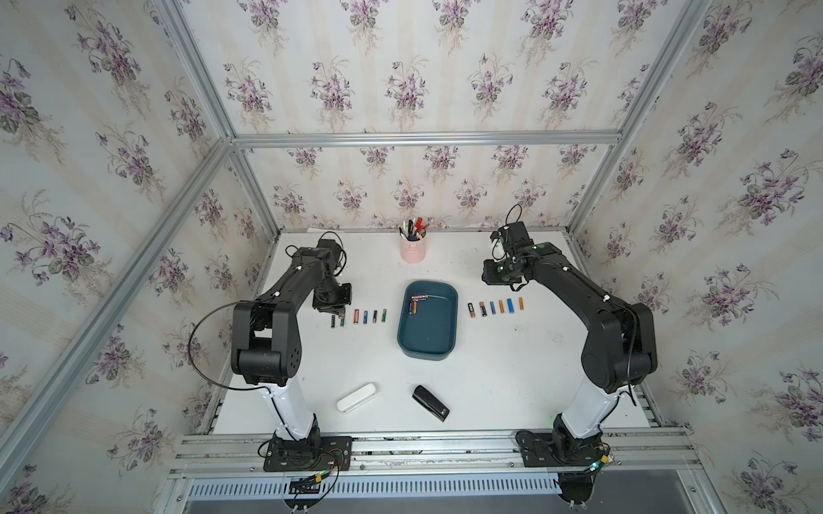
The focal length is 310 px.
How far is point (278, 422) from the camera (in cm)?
59.2
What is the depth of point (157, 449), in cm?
70.0
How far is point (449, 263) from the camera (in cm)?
113.0
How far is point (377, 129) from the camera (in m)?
0.970
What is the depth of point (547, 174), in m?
1.092
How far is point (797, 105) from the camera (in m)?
0.577
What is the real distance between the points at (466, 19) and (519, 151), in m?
0.419
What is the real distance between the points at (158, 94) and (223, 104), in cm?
18.4
